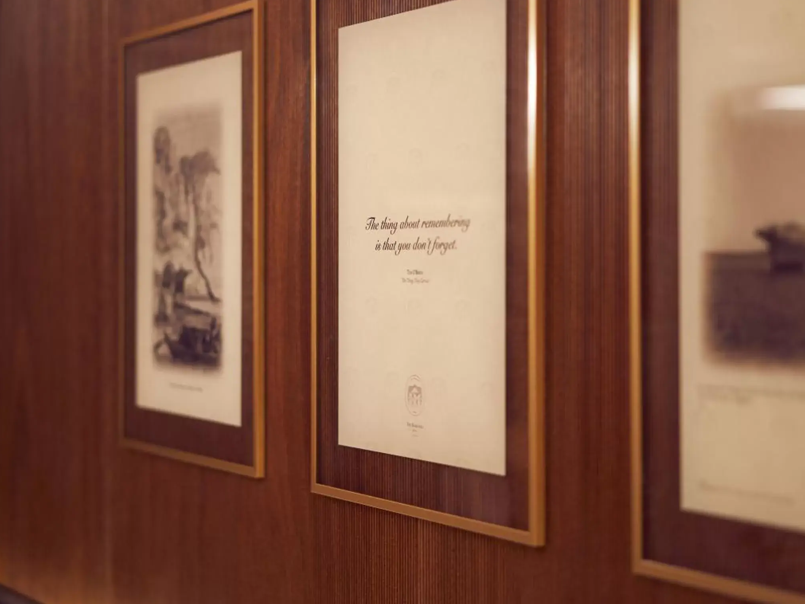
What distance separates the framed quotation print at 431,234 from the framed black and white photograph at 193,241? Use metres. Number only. 0.42
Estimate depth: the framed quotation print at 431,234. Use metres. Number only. 1.47
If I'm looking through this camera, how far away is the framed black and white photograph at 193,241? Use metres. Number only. 1.78
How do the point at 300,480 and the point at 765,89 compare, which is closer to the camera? point at 765,89
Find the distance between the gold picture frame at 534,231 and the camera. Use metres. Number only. 1.37
